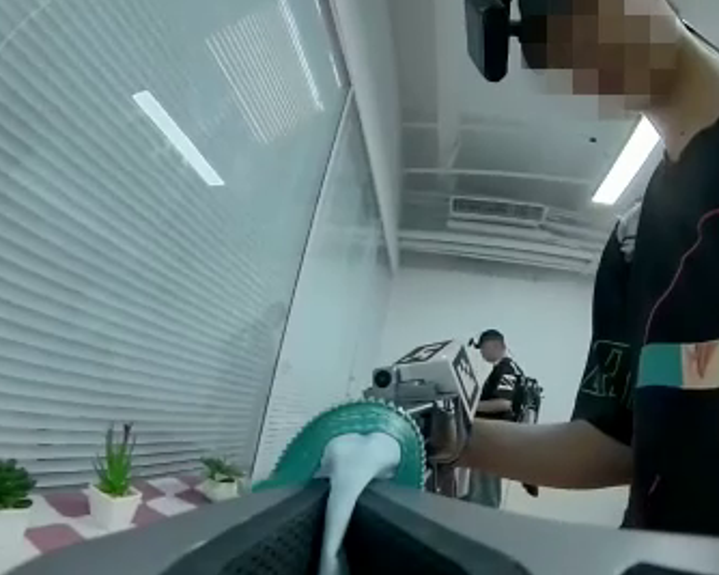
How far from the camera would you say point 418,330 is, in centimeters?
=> The depth is 327.3 cm.
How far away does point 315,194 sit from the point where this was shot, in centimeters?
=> About 116.7 cm from the camera.
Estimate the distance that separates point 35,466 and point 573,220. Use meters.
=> I get 3.921 m.
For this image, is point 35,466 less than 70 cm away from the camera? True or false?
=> True.
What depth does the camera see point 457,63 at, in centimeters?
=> It's about 207.2 cm away.
